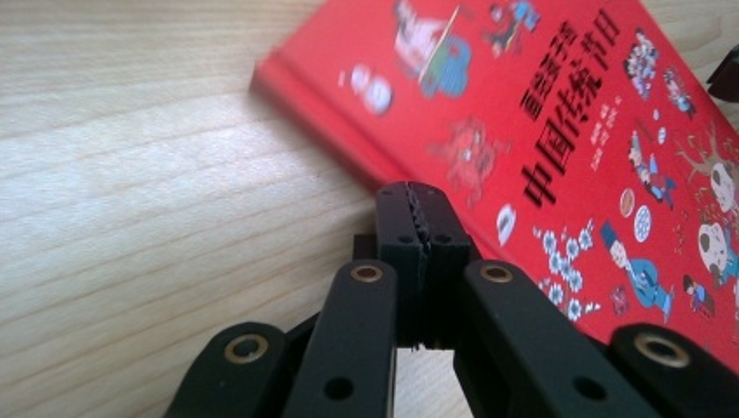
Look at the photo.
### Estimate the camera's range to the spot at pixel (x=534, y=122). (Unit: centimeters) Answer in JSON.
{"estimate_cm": 12.5}

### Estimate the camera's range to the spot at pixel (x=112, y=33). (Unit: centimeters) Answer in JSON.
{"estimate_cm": 8.9}

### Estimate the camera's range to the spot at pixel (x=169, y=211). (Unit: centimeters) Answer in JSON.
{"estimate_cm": 8.8}

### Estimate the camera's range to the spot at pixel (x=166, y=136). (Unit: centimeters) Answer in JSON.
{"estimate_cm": 9.0}

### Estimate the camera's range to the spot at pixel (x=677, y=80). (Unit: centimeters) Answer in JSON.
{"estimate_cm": 19.1}

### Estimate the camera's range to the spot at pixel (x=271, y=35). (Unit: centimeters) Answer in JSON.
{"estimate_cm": 10.7}

